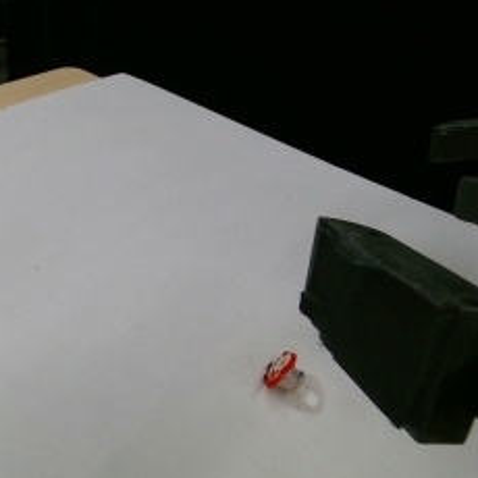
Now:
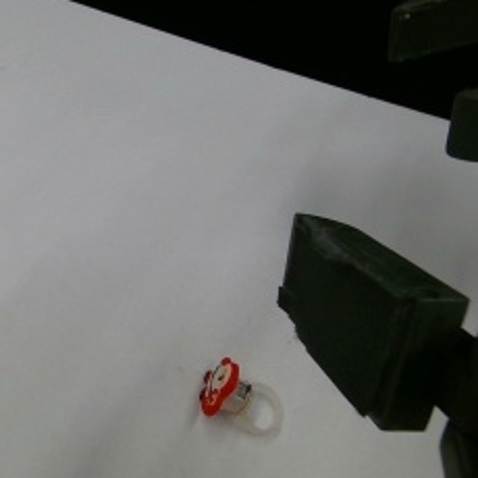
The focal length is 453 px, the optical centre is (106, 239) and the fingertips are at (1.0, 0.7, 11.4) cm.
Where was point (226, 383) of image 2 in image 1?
[286, 362]
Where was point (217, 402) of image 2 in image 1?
[278, 376]
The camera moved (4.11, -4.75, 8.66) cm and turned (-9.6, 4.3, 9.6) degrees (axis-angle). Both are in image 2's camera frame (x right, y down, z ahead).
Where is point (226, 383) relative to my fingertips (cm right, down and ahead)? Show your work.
Match in image 1: (286, 362)
Lens distortion: small
With the camera's turn undone = (286, 362) rotated by (9.6, -4.3, -9.6) degrees = (255, 254)
Parallax in y = 254 - 383 = -129 px
Pixels from centre = 254 - 239 = 15 px
Depth = (focal length · move down - pixels from centre · move ahead) / parallax = (453 · (-4.75) - 15 · 8.66) / (-129) = (-2151.75 - 129.9) / (-129) = -2281.65 / (-129) = 17.7 cm
Right of the camera = (x - centre x) · depth / focal length = (226 - 106) · 17.7 / 453 = 4.7 cm
Down from the camera = (y - centre y) · depth / focal length = (383 - 239) · 17.7 / 453 = 5.6 cm
Offset = (right, down, depth) - fingertips = (4.7, 5.6, 17.7) - (1.0, 0.7, 11.4) = (3.7, 4.9, 6.3) cm
Between the fingers? no
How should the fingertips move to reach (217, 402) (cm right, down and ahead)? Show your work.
Match in image 1: (278, 376)
Lens distortion: small
With the camera's turn undone = (278, 376) rotated by (9.6, -4.3, -9.6) degrees = (249, 269)
Parallax in y = 269 - 402 = -133 px
Pixels from centre = 269 - 239 = 30 px
Depth = (focal length · move down - pixels from centre · move ahead) / parallax = (453 · (-4.75) - 30 · 8.66) / (-133) = (-2151.75 - 259.8) / (-133) = -2411.55 / (-133) = 18.1 cm
Right of the camera = (x - centre x) · depth / focal length = (217 - 106) · 18.1 / 453 = 4.4 cm
Down from the camera = (y - centre y) · depth / focal length = (402 - 239) · 18.1 / 453 = 6.5 cm
Offset = (right, down, depth) - fingertips = (4.4, 6.5, 18.1) - (1.0, 0.7, 11.4) = (3.4, 5.8, 6.7) cm
Between the fingers? no
